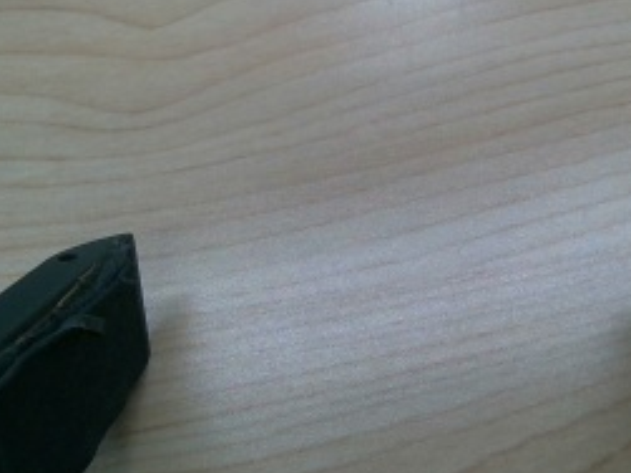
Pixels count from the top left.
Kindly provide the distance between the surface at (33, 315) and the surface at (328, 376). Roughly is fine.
46 mm.
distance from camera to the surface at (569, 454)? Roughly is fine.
84 mm.
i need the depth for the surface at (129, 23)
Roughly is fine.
132 mm.
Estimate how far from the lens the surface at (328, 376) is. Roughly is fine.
92 mm.
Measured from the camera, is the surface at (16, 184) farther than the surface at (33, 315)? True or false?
True.
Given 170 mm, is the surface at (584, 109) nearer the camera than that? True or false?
True.
